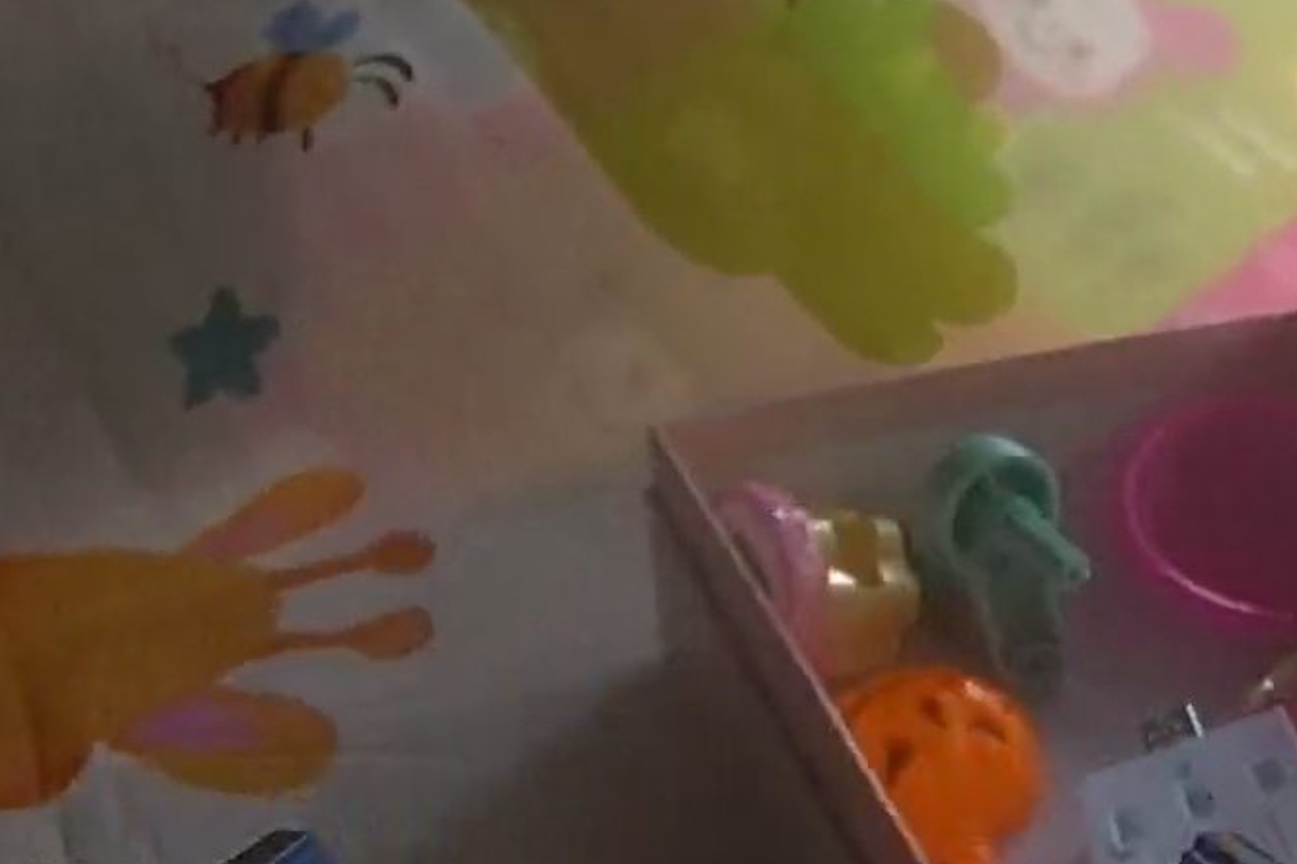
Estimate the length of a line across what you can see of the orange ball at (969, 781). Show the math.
True span ≈ 4.4 cm
Edge pixels: (903, 669), (1007, 845)
Span in pixels = √((1007 − 903)² + (845 − 669)²) = 204 px
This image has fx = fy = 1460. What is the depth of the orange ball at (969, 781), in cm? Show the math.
Distance = focal length × true span ÷ span in pixels = 1460 × 4.4 ÷ 204 = 31.5 cm
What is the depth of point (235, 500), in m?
0.495
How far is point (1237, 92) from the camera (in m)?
0.531
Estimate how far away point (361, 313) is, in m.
0.518
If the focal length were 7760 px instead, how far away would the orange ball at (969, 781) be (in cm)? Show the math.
Distance = focal length × true span ÷ span in pixels = 7760 × 4.4 ÷ 204 = 167.4 cm
